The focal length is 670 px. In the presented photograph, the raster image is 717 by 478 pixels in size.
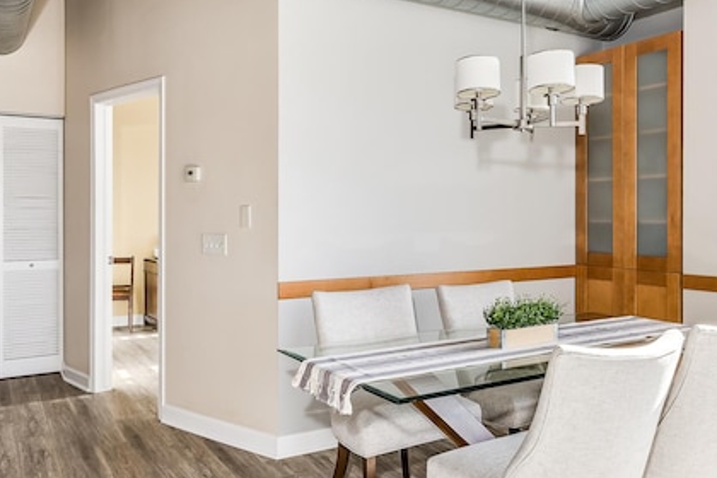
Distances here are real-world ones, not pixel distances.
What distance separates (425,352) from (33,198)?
404 centimetres

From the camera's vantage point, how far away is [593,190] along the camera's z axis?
15.6 feet

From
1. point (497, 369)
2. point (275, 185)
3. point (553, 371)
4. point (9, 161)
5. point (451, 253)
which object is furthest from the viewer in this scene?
point (9, 161)

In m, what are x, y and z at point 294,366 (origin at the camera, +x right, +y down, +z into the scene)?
(-0.34, 0.69, 3.68)

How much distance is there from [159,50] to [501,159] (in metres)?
2.34

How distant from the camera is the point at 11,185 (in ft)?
17.8

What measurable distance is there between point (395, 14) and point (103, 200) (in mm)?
2552

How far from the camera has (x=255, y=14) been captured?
3687mm

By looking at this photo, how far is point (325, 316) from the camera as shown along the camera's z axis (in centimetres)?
312

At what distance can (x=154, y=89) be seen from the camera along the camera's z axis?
4.37 m

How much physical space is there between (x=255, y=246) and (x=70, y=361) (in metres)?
2.51

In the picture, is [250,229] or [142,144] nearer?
[250,229]

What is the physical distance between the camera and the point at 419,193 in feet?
13.5

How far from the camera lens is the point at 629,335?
3.13m

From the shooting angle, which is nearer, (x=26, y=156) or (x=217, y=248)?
(x=217, y=248)

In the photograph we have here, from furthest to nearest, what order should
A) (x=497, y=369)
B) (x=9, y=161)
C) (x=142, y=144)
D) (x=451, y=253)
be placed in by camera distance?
(x=142, y=144), (x=9, y=161), (x=451, y=253), (x=497, y=369)

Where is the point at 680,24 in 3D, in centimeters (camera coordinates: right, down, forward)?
(229, -152, 464)

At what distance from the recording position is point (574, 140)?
485 cm

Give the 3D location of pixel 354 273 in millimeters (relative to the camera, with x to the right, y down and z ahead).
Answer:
(-22, 199, 3876)

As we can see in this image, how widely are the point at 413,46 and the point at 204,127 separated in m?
1.36

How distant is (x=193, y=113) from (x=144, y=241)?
13.8 ft

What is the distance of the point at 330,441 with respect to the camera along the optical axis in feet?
12.6

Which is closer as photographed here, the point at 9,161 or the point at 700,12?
the point at 700,12
